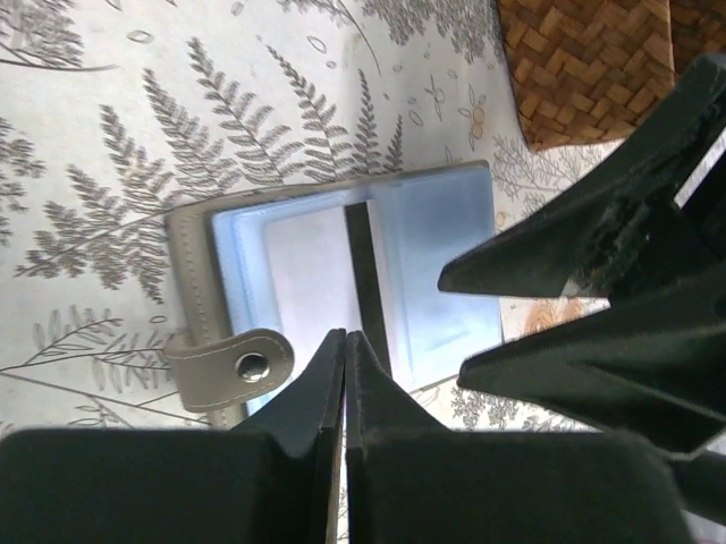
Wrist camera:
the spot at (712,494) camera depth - 44.1 centimetres
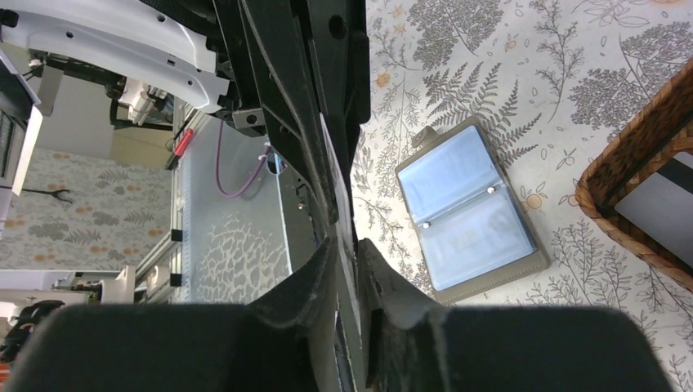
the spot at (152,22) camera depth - 28.1 centimetres
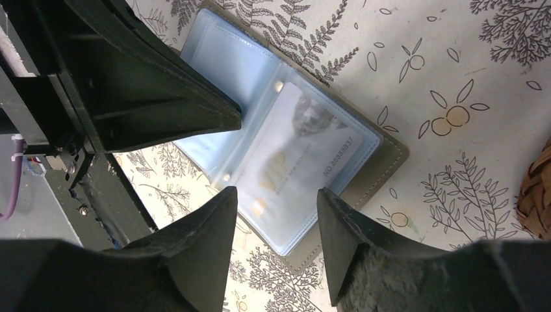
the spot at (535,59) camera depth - 11.3 centimetres
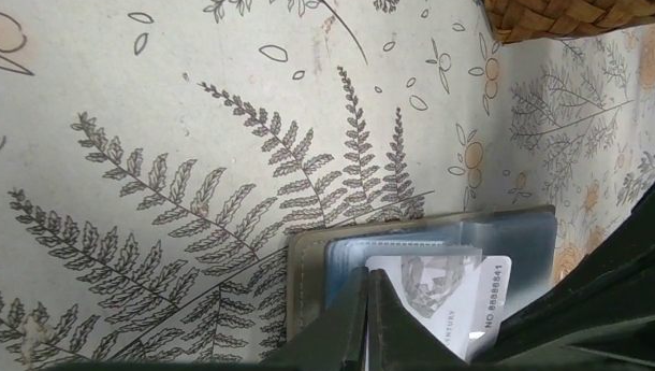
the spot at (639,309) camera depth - 14.5 centimetres
